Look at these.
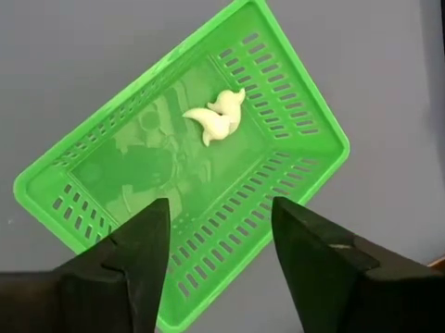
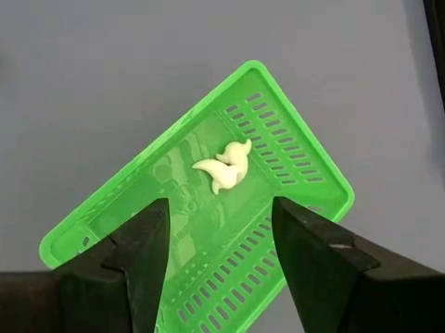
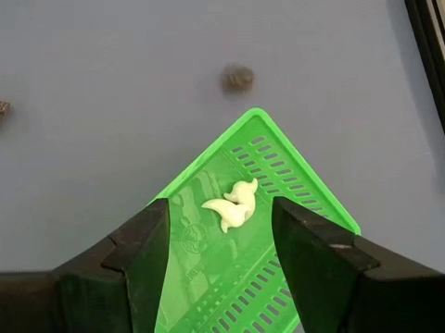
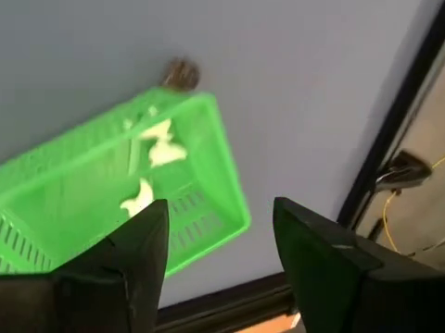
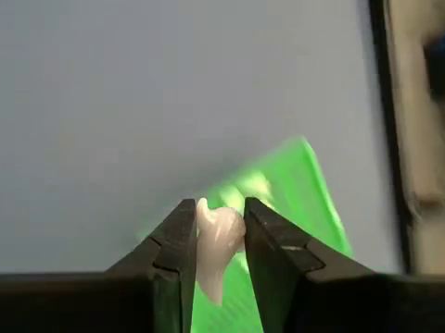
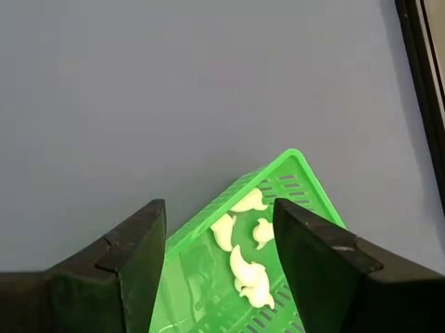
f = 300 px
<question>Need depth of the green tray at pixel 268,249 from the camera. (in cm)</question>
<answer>24.3 centimeters.</answer>
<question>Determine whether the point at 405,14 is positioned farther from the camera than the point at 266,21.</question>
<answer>Yes.</answer>
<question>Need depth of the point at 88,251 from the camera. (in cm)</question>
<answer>6.6 centimeters.</answer>
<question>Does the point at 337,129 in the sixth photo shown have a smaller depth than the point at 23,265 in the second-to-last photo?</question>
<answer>No.</answer>
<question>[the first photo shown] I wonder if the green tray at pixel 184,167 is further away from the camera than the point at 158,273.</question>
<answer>Yes.</answer>
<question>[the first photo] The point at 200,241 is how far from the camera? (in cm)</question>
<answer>19.4 centimeters.</answer>
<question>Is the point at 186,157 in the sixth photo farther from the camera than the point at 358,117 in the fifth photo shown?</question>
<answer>No.</answer>
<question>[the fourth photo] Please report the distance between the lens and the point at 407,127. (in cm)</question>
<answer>31.3 centimeters.</answer>
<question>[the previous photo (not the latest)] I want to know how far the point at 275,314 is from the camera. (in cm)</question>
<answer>7.9 centimeters.</answer>
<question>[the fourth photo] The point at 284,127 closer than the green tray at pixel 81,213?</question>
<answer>No.</answer>
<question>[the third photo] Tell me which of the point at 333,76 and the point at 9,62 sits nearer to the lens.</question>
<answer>The point at 9,62.</answer>
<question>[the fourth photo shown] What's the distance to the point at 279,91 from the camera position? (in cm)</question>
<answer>23.1 centimeters.</answer>
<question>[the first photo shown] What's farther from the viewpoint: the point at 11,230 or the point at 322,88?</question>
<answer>The point at 322,88.</answer>
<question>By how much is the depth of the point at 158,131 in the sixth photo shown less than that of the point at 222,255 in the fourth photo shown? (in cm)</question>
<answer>10.2 centimeters.</answer>
